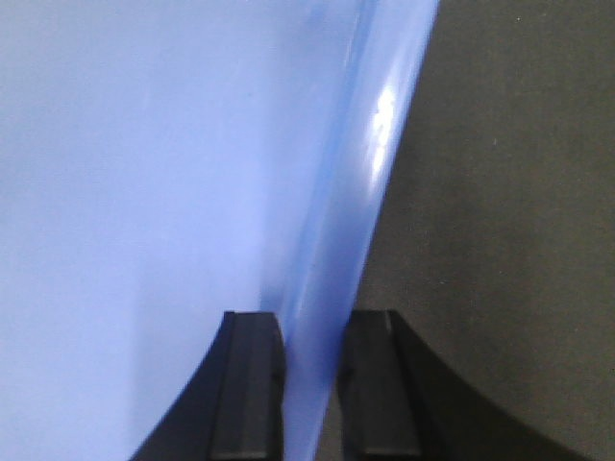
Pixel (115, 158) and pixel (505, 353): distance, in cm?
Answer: ~30.3 cm
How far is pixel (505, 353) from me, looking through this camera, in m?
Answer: ~0.351 m
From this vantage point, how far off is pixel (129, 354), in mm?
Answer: ~177 mm
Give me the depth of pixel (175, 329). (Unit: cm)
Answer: ~17.8 cm
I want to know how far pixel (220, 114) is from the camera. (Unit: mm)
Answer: ~179 mm
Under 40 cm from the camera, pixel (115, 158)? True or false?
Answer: true
